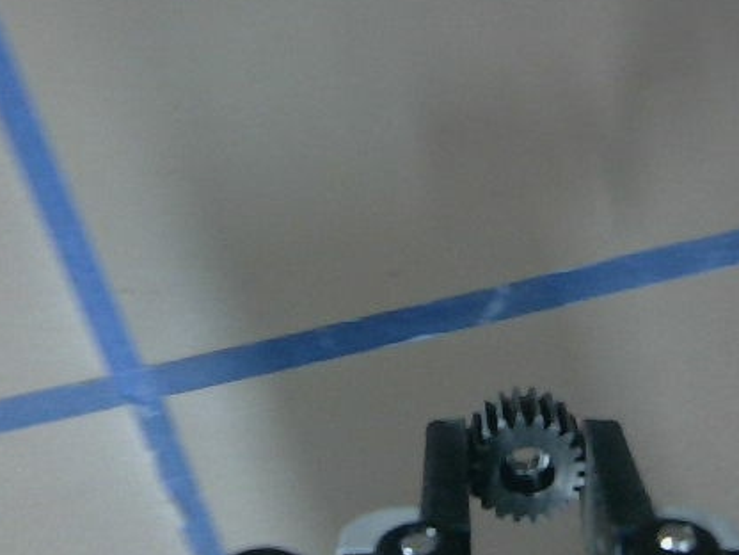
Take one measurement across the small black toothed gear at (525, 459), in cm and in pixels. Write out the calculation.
True span ≈ 2.3 cm
Opposite edges: (525, 392), (525, 516)
Span in pixels = 516 - 392 = 124 px
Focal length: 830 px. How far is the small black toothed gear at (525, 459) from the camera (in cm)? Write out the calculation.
Distance = focal length · true span / span in pixels = 830 · 2.3 / 124 = 15.4 cm
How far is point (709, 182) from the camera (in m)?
0.213
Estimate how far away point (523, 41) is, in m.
0.202
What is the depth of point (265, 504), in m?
0.241
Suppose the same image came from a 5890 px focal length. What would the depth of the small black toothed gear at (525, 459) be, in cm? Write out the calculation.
Distance = focal length · true span / span in pixels = 5890 · 2.3 / 124 = 109.2 cm
